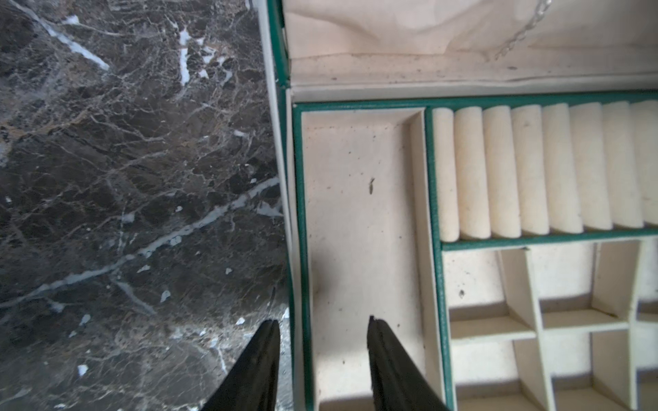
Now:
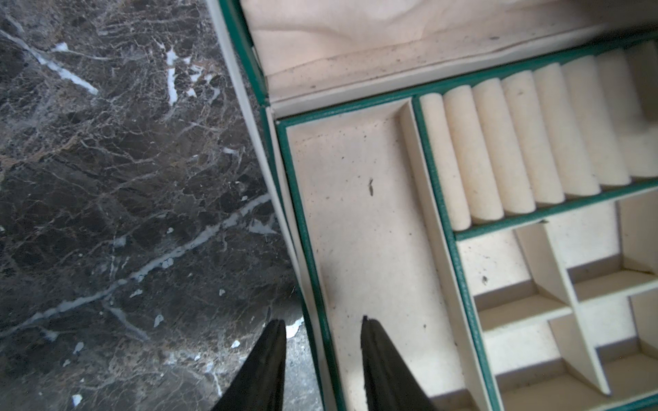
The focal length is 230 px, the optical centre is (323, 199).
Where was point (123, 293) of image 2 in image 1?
[130, 268]
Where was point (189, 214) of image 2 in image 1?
[198, 194]
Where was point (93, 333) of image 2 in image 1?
[100, 306]
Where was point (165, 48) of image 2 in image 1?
[178, 28]
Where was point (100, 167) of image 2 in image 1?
[110, 144]
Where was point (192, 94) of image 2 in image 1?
[204, 75]
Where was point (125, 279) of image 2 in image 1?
[133, 255]
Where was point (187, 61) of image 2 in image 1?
[200, 42]
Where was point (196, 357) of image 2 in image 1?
[202, 332]
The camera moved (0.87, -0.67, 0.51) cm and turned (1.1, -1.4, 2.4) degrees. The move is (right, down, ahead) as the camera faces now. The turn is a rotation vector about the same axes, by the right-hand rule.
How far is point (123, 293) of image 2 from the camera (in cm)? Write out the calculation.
In image 1: (130, 268)
Lens distortion: small
With the camera's turn undone = (130, 268) rotated by (-1.1, 1.4, -2.4) degrees = (141, 279)
Shift in x = 141 − 123 = 18 px
Pixels from centre = 141 − 323 = -182 px
Depth = (focal length × move right − pixels from centre × move ahead) ÷ shift = (230 × 0.87 − (-182) × 0.51) ÷ 18 = (200.1 − (-92.82)) ÷ 18 = 292.92 ÷ 18 = 16.3 cm
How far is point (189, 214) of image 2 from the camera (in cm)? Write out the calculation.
In image 1: (198, 194)
Lens distortion: small
With the camera's turn undone = (198, 194) rotated by (-1.1, 1.4, -2.4) degrees = (205, 204)
Shift in x = 205 − 189 = 16 px
Pixels from centre = 205 − 323 = -118 px
Depth = (focal length × move right − pixels from centre × move ahead) ÷ shift = (230 × 0.87 − (-118) × 0.51) ÷ 16 = (200.1 − (-60.18)) ÷ 16 = 260.28 ÷ 16 = 16.3 cm
